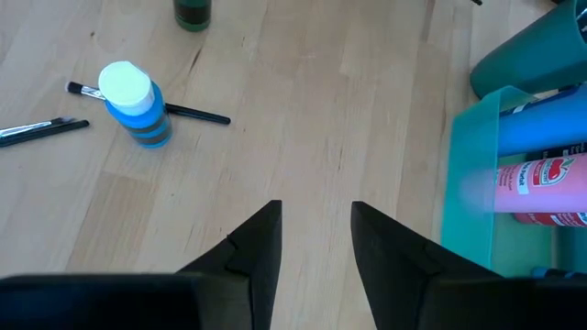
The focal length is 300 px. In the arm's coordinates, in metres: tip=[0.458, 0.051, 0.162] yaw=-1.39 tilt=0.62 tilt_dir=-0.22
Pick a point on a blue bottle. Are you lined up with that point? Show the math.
Blue bottle: pixel (136, 103)
Spot straight below the gripper: (252, 220)
Offset right in the image ≈ -0.083 m
Offset up in the image ≈ 0.064 m
Image right, in the arm's axes = (cos(yaw), sin(yaw)) = (cos(-1.39), sin(-1.39)) = (0.180, -0.984)
Image up, in the arm's axes = (-sin(yaw), cos(yaw)) = (0.984, 0.180)
Move = offset right * image right + offset up * image up = -0.083 * (0.180, -0.984) + 0.064 * (0.984, 0.180) = (0.048, 0.093) m
Goal = tip + move = (0.458, 0.051) + (0.048, 0.093) = (0.506, 0.144) m
Distance to move = sqrt(0.048^2 + 0.093^2) = 0.105 m
Lined up (within 0.02 m)? 0.105 >= 0.02, so no
